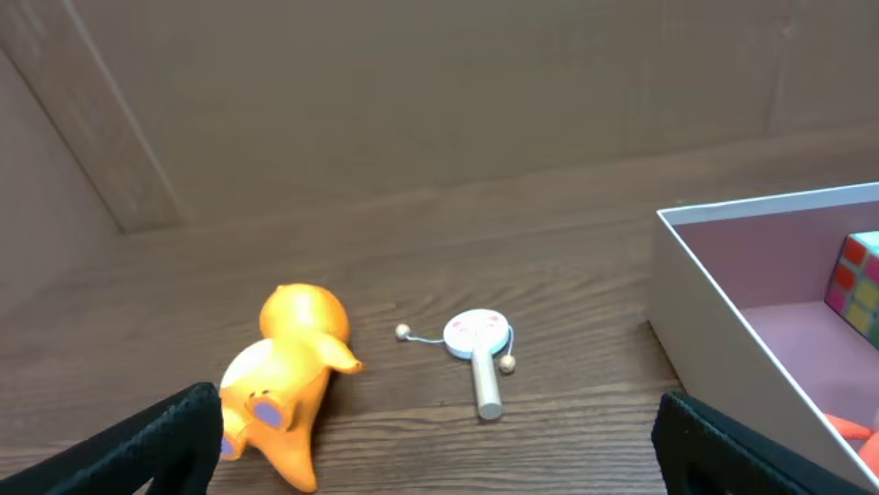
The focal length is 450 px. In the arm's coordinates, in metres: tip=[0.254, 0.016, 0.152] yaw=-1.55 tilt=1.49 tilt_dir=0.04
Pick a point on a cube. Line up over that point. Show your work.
Cube: pixel (853, 288)
Going straight down, the gripper lands: below the image
Gap right in the image ≈ 0.251 m
Gap up in the image ≈ 0.173 m
Image right, in the arm's axes = (cos(yaw), sin(yaw)) = (cos(-1.55), sin(-1.55)) = (0.021, -1.000)
Image up, in the arm's axes = (-sin(yaw), cos(yaw)) = (1.000, 0.021)
Move = gap right × image right + gap up × image up = 0.251 × (0.021, -1.000) + 0.173 × (1.000, 0.021) = (0.178, -0.247) m
Goal = tip + move = (0.254, 0.016) + (0.178, -0.247) = (0.432, -0.231) m
Length of the move = √(0.178² + (-0.247)²) = 0.304 m
Lined up before the move (within 0.02 m)? 0.304 ≥ 0.02, so no
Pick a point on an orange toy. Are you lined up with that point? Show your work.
Orange toy: pixel (276, 377)
Going straight down, the gripper lands: below the image
Gap right in the image ≈ -0.109 m
Gap up in the image ≈ 0.110 m
Image right, in the arm's axes = (cos(yaw), sin(yaw)) = (cos(-1.55), sin(-1.55)) = (0.021, -1.000)
Image up, in the arm's axes = (-sin(yaw), cos(yaw)) = (1.000, 0.021)
Move = gap right × image right + gap up × image up = -0.109 × (0.021, -1.000) + 0.110 × (1.000, 0.021) = (0.108, 0.111) m
Goal = tip + move = (0.254, 0.016) + (0.108, 0.111) = (0.362, 0.127) m
Length of the move = √(0.108² + 0.111²) = 0.155 m
Lined up (within 0.02 m)? 0.155 ≥ 0.02, so no
